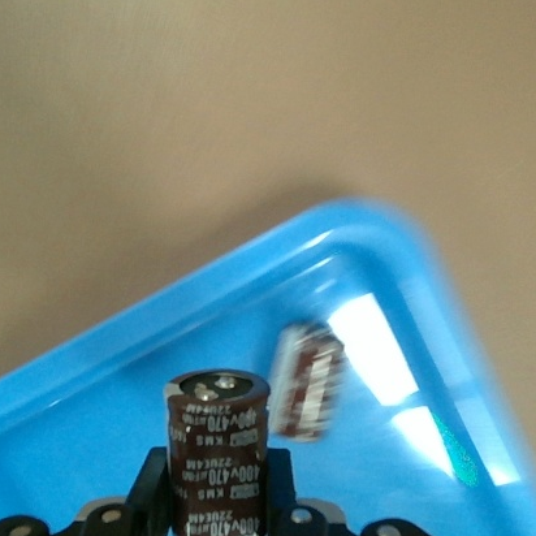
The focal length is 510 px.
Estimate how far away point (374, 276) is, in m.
0.219
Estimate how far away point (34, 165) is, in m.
0.215
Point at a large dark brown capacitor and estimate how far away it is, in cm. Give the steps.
Location: (217, 432)
Edges: (172, 485), (264, 485)
Size in the image = 264 - 172 = 92 px
Real size ≈ 2.5 cm
Depth = focal length * real size / size in the image = 510 * 2.5 / 92 = 13.9 cm
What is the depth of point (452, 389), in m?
0.212
